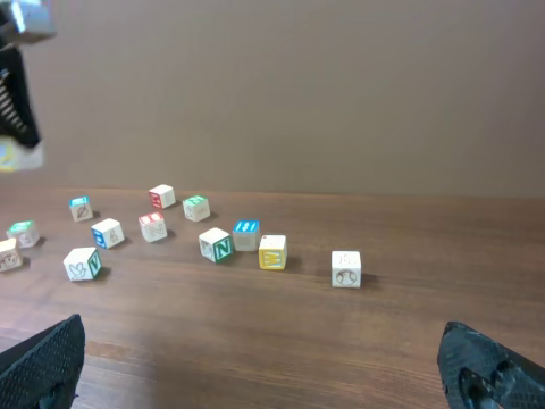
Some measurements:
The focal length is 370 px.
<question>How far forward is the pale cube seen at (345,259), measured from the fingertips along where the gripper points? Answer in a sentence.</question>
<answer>I'd say 10.5 inches.</answer>
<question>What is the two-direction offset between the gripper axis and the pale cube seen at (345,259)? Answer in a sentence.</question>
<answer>It's 3.5 inches to the right and 5.9 inches down in the gripper's frame.</answer>
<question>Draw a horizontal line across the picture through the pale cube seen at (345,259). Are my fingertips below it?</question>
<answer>Yes.</answer>
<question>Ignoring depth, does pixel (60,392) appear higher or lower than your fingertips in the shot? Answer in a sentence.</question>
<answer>Pixel (60,392) is lower in the shot.</answer>
